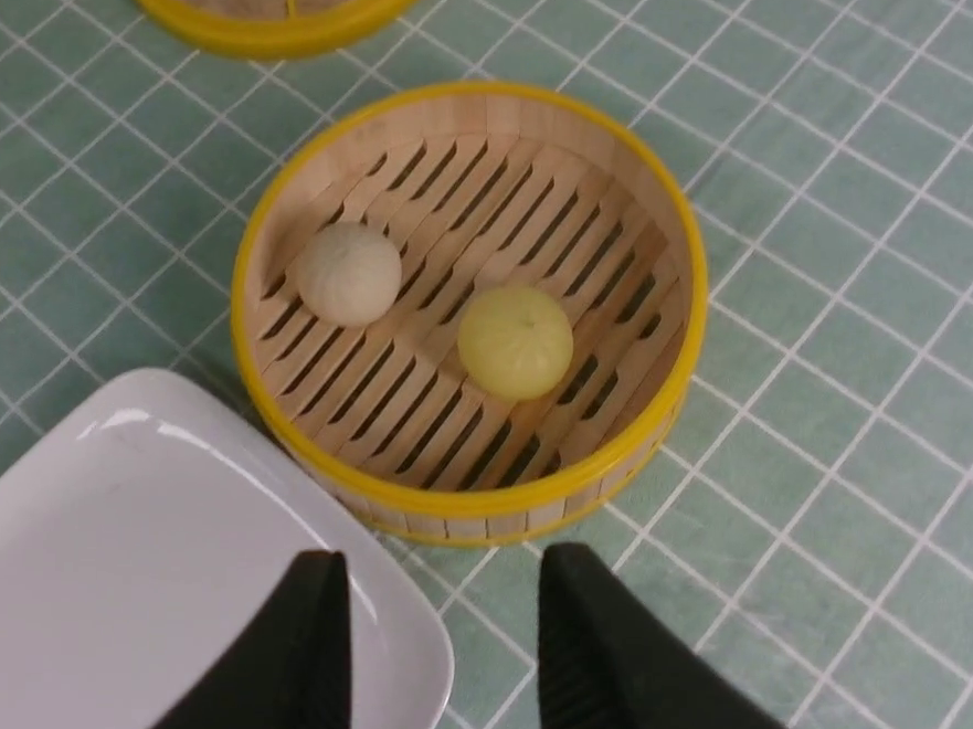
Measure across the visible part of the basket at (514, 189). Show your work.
Real span ≈ 23.1 cm
Edge pixels: (315, 479), (630, 132)
Span in pixels = √((630 − 315)² + (479 − 132)²) = 469 px
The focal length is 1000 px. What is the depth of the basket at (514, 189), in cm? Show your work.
Distance from the camera = focal length × real span ÷ span in pixels = 1000 × 23.1 ÷ 469 = 49.3 cm
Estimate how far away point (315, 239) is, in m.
0.502
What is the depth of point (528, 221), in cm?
53.0
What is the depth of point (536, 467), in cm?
46.9
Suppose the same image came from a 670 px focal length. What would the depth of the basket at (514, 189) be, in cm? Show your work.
Distance from the camera = focal length × real span ÷ span in pixels = 670 × 23.1 ÷ 469 = 33.0 cm
